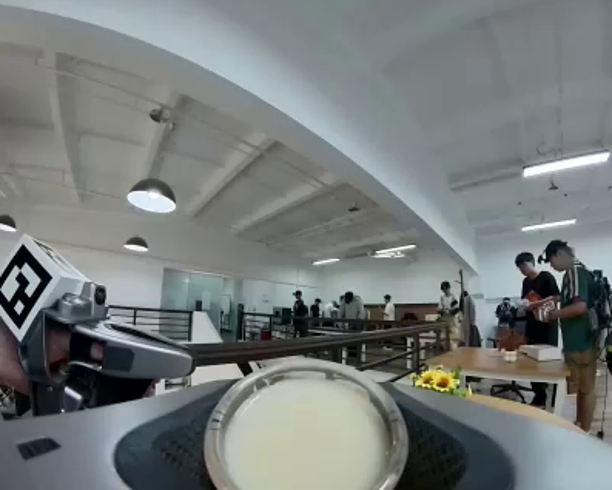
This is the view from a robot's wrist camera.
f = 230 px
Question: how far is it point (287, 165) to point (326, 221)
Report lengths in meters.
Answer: approx. 2.08 m

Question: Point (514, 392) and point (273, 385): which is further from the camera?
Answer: point (514, 392)

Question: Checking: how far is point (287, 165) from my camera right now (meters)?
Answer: approx. 4.12 m

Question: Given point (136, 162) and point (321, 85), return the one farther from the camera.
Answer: point (136, 162)

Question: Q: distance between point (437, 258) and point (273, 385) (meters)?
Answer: approx. 6.91 m

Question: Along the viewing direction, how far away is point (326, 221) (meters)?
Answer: approx. 5.85 m

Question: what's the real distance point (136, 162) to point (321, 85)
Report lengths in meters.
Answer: approx. 3.76 m

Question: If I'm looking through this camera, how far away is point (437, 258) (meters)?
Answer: approx. 5.94 m

